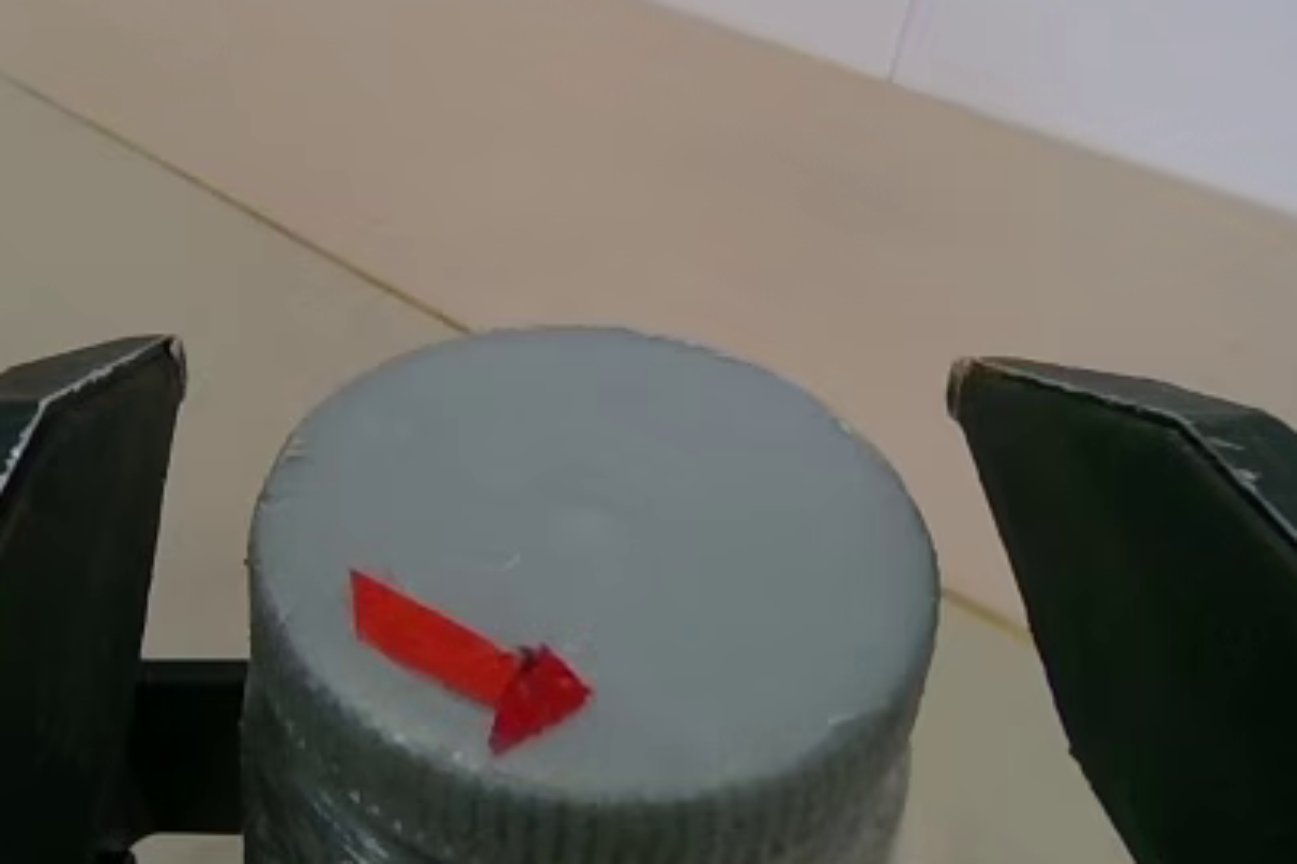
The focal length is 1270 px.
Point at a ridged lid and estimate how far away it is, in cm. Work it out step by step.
Location: (592, 605)
Endpoints: (252, 611), (935, 611)
Size in the image = 935 - 252 = 683 px
True size ≈ 4.3 cm
Distance from the camera = focal length · true size / size in the image = 1270 · 4.3 / 683 = 8.0 cm
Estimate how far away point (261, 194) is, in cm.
49.5
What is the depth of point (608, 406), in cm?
9.4
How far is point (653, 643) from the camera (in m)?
0.075
